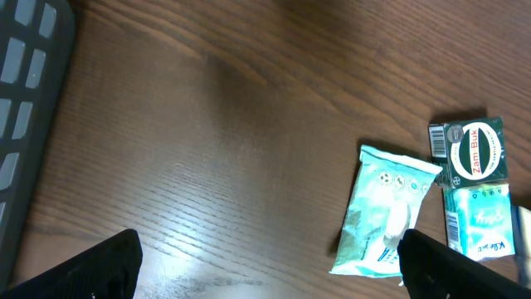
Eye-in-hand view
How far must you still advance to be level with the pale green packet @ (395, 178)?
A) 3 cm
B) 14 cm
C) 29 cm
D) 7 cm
B

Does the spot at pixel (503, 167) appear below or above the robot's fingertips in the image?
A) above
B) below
A

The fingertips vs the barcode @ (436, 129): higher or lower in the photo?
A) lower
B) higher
A

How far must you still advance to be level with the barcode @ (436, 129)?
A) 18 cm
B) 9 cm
A

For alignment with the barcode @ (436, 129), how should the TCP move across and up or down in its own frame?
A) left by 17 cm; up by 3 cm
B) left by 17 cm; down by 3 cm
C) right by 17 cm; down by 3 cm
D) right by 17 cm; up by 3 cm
C

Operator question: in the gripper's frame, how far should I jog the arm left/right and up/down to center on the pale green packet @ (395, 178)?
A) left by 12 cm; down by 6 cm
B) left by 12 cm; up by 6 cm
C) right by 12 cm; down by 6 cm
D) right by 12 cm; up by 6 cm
C

